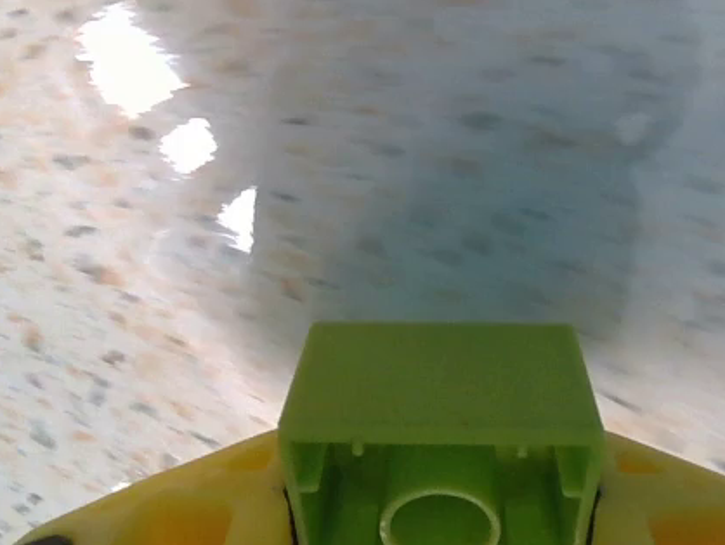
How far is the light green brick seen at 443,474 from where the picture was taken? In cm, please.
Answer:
Approximately 8.4 centimeters.
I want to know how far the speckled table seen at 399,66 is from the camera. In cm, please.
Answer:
8.4 centimeters or so.
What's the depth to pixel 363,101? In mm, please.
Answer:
Around 87 millimeters.
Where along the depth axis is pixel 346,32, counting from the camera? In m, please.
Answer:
The camera is 0.083 meters from pixel 346,32.
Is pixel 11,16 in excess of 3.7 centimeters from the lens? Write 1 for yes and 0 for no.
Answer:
1
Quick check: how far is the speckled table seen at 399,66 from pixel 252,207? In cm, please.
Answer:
About 2.9 centimeters apart.
